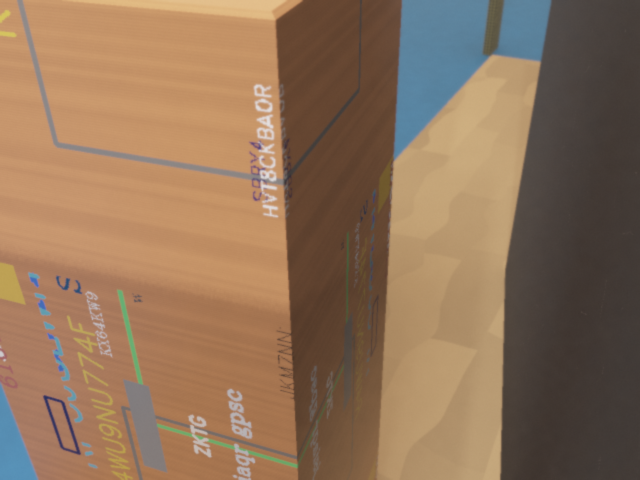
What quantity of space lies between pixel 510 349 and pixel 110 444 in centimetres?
16.8

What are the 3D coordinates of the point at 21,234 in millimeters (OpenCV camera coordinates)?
(-52, -1, 120)

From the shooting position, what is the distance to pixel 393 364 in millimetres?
294

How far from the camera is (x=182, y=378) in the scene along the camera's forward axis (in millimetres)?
126

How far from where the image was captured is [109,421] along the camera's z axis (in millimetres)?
143

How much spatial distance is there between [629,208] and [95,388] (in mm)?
105

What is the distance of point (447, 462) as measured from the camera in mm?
251

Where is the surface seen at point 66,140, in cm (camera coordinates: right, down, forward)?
(-3.9, -1.5, 10.4)

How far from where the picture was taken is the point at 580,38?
0.581 feet

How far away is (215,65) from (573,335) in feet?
0.295

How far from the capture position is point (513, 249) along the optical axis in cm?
31.1

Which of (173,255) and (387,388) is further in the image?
(387,388)

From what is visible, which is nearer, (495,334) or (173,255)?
(173,255)

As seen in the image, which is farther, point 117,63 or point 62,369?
point 62,369

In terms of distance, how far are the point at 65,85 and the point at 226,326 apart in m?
0.045

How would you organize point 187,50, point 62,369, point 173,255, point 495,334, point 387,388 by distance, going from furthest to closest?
1. point 495,334
2. point 387,388
3. point 62,369
4. point 173,255
5. point 187,50

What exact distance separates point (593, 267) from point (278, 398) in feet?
0.203

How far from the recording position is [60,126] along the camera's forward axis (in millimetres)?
103

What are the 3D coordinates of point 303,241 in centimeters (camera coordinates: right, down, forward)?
(-0.3, 0.0, 10.8)

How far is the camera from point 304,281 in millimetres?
112

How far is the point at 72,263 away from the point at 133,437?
1.74 inches

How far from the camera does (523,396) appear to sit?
20.6cm

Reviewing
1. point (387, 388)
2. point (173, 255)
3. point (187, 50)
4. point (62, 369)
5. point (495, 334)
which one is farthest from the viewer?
point (495, 334)
